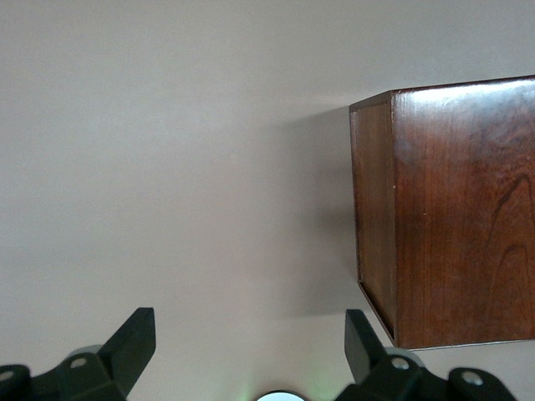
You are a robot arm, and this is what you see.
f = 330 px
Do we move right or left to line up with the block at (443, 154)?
Right, as far as I can tell.
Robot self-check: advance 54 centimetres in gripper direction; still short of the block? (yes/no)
no
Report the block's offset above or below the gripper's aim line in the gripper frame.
Shift 10.2 centimetres up to line up.
